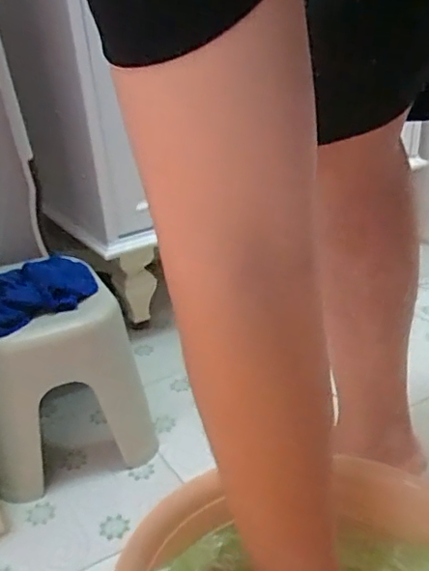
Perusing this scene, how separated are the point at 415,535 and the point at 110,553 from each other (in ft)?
1.332

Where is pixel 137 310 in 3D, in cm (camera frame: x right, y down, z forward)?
(-14.9, 4.8, 107.9)

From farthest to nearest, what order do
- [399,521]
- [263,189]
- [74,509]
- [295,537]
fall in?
[74,509]
[399,521]
[295,537]
[263,189]

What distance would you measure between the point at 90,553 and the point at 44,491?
120 mm

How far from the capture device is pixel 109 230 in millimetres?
962

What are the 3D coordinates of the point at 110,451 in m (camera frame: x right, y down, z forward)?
(-0.155, 0.248, 0.812)

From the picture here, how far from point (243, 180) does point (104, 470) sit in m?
0.622

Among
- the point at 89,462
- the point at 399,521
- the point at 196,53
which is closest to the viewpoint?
the point at 196,53

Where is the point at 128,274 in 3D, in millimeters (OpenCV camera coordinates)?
(-160, -19, 1050)

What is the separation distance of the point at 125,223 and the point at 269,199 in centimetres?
73.4

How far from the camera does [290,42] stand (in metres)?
0.254

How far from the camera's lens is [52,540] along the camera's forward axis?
0.658 m

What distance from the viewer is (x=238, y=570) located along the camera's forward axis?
0.378 metres

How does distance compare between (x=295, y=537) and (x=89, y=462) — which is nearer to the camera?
(x=295, y=537)

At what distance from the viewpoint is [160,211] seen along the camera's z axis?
28.4 centimetres

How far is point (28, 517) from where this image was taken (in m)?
0.693

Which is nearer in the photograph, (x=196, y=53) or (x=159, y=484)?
(x=196, y=53)

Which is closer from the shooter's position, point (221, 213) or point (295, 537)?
point (221, 213)

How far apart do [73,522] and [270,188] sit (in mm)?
578

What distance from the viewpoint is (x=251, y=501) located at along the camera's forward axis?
0.341 meters

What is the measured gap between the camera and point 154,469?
0.774 metres

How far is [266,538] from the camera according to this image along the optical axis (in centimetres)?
35.0

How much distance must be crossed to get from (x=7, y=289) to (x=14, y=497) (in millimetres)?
267
